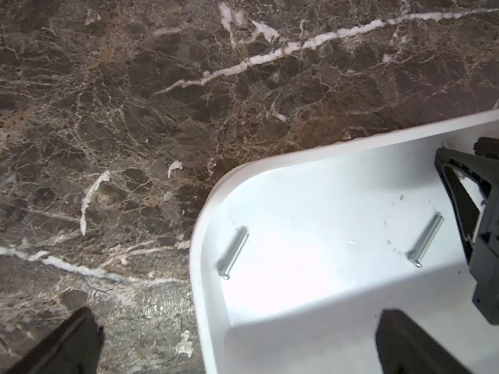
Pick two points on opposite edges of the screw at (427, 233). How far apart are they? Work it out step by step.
Actual span ≈ 4.4 cm
Edge pixels: (413, 263), (438, 212)
Span in the image = √((438 − 413)² + (263 − 212)²) = 57 px
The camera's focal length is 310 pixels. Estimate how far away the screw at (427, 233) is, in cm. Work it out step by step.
Depth = focal length × actual span / span in the image = 310 × 4.4 / 57 = 23.9 cm
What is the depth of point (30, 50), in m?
0.18
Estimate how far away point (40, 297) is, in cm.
19.5
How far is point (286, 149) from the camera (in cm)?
22.1
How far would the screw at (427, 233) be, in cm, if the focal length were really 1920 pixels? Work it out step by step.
Depth = focal length × actual span / span in the image = 1920 × 4.4 / 57 = 148.2 cm
